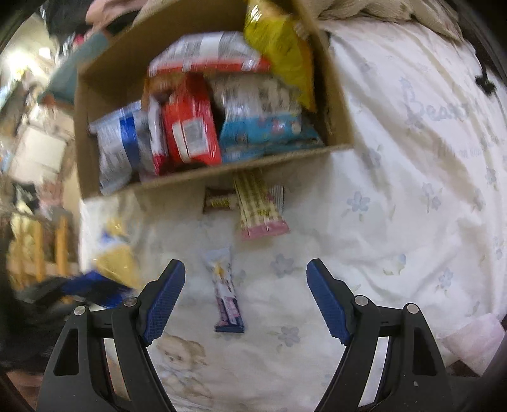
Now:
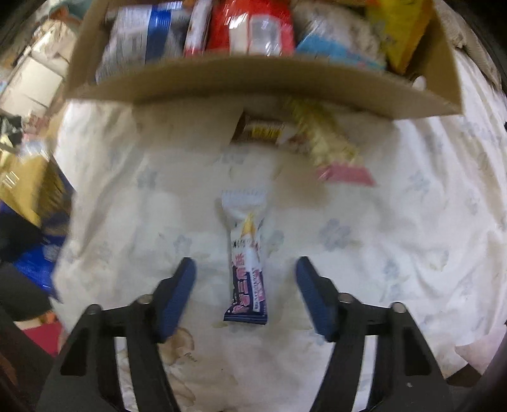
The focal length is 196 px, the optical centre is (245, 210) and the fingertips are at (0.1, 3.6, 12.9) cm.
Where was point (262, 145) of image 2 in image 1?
[223, 211]
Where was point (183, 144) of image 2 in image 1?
[174, 217]
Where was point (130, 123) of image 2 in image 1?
[136, 205]
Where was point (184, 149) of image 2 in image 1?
[176, 221]
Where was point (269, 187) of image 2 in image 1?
[232, 240]
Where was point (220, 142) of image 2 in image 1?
[196, 213]
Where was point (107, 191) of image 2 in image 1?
[130, 258]
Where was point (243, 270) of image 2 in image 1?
[219, 298]
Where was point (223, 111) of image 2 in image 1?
[195, 188]
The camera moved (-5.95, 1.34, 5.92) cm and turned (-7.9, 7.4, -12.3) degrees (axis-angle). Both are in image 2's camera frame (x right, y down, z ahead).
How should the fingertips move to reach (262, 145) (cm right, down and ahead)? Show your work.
Same point in image 1: (223, 211)
Lens distortion: small
Without the rotation = (223, 211) rotated by (7.9, -7.4, 12.3) degrees = (200, 176)
Shift in x = 200 − 262 = -62 px
Pixels from centre = 200 − 245 = -45 px
Depth = (focal length × move right − pixels from centre × move ahead) / shift = (196 × (-5.95) − (-45) × 5.92) / (-62) = (-1166.2 − (-266.4)) / (-62) = -899.8 / (-62) = 14.5 cm
Right of the camera ≈ 1.3 cm
Down from the camera ≈ -5.0 cm
Offset = (right, down, depth) − fingertips = (1.3, -5.0, 14.5) − (0.1, 3.6, 12.9) = (1.2, -8.6, 1.6) cm
Between the fingers? no
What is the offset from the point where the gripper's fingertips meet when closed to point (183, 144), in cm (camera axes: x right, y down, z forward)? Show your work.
Same point in image 1: (174, 217)
Lens distortion: small
Without the rotation = (174, 217) rotated by (7.9, -7.4, 12.3) degrees = (146, 170)
Shift in x = 146 − 183 = -37 px
Pixels from centre = 146 − 245 = -99 px
Depth = (focal length × move right − pixels from centre × move ahead) / shift = (196 × (-5.95) − (-99) × 5.92) / (-37) = (-1166.2 − (-586.08)) / (-37) = -580.12 / (-37) = 15.7 cm
Right of the camera ≈ -5.4 cm
Down from the camera ≈ -5.8 cm
Offset = (right, down, depth) − fingertips = (-5.4, -5.8, 15.7) − (0.1, 3.6, 12.9) = (-5.5, -9.4, 2.8) cm
Between the fingers? no
